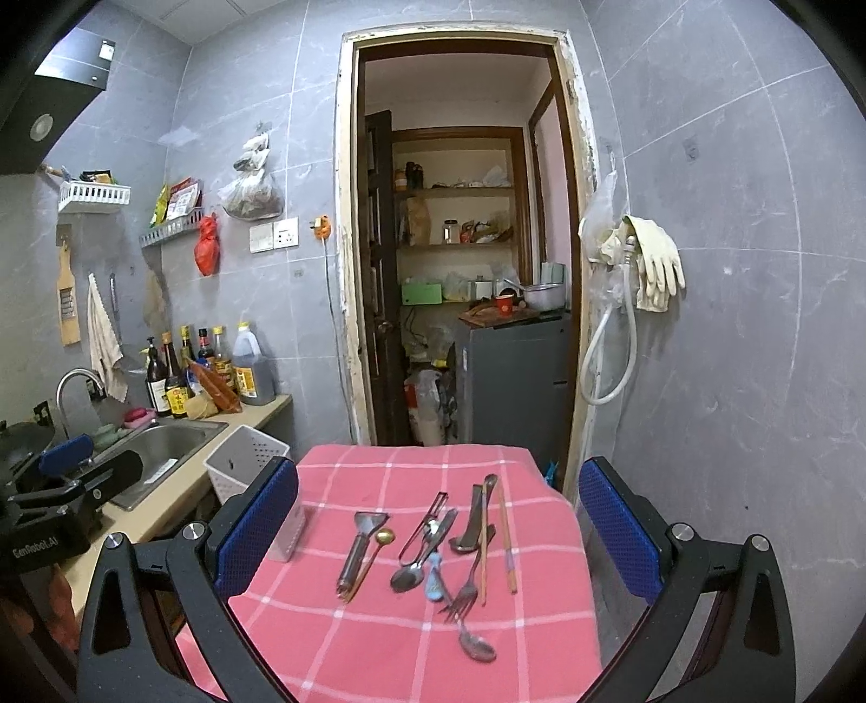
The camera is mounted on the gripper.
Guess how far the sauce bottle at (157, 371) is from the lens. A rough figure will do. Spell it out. seven hundred eighty-nine millimetres
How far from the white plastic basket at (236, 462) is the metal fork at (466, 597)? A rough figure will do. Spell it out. three hundred fifty-two millimetres
